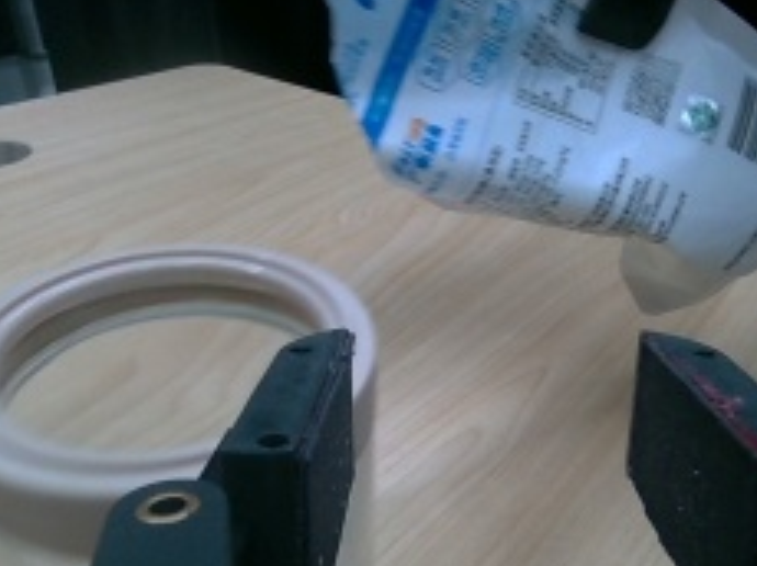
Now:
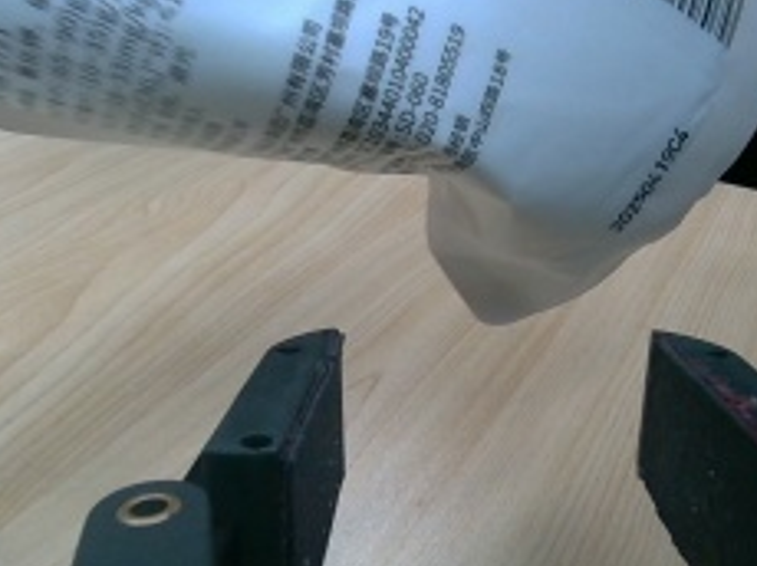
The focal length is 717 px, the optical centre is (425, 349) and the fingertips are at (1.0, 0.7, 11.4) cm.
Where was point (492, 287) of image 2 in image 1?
[652, 297]
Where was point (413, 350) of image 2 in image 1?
[578, 346]
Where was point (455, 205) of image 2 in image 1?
[640, 251]
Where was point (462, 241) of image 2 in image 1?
[643, 271]
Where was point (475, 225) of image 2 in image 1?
[652, 263]
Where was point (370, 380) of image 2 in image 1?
[538, 372]
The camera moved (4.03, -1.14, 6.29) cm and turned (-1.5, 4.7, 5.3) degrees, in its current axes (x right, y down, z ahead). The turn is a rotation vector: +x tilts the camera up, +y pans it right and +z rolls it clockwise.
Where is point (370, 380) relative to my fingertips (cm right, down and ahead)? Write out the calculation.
Same point in image 1: (538, 372)
Lens distortion: small
With the camera's turn undone = (538, 372) rotated by (1.5, -4.7, -5.3) degrees = (479, 345)
Shift in x = 479 − 370 = 109 px
Pixels from centre = 479 − 425 = 54 px
Depth = (focal length × move right − pixels from centre × move ahead) / shift = (717 × 4.03 − 54 × 6.29) / 109 = (2889.51 − 339.66) / 109 = 2549.85 / 109 = 23.4 cm
Right of the camera = (x − centre x) × depth / focal length = (370 − 425) × 23.4 / 717 = -1.8 cm
Down from the camera = (y − centre y) × depth / focal length = (380 − 349) × 23.4 / 717 = 1.0 cm
From the fingertips = (right, down, depth) − fingertips = (-1.8, 1.0, 23.4) − (1.0, 0.7, 11.4) = (-2.8, 0.3, 12.0) cm
If I closed now, would that point be between the fingertips? no
